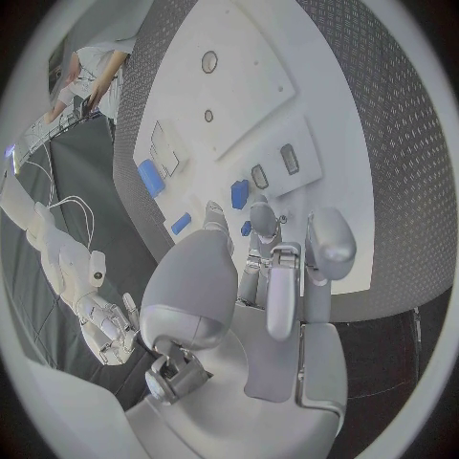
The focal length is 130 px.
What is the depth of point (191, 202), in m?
0.221
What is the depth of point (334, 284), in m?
0.160
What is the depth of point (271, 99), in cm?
9.3
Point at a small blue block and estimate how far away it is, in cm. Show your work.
Pixel: (182, 222)
Edges: (172, 232), (189, 215)
Apparent size = sqrt((189 - 172)**2 + (232 - 215)**2) = 24 px
Physical size ~ 3.9 cm
Distance = focal length * physical size / apparent size = 130 * 3.9 / 24 = 21.1 cm
